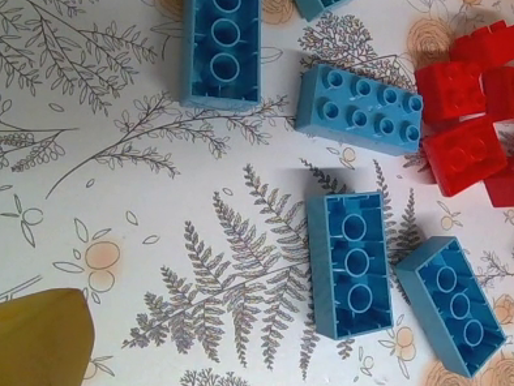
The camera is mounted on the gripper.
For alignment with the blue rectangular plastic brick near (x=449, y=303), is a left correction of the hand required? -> no
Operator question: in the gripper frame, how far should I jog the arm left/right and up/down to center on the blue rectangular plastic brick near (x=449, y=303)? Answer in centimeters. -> 6 cm right, 12 cm down
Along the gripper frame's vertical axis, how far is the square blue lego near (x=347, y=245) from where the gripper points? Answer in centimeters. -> 9 cm down
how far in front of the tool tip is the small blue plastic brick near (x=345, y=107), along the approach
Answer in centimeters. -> 16 cm
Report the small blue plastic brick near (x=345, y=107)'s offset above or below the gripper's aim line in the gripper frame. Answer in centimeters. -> 3 cm down
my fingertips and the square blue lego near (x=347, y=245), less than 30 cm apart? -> yes
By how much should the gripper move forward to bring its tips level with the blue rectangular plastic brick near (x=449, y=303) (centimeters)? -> 12 cm
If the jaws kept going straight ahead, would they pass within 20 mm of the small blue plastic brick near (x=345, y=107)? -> no
